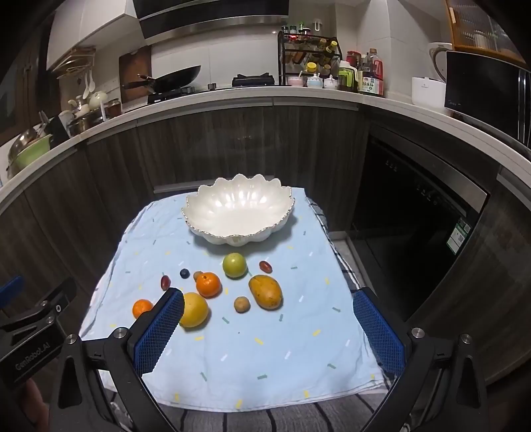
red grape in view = yes
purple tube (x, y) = not visible
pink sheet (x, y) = not found
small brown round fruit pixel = (241,304)
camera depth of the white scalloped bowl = 57.4cm
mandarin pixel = (208,284)
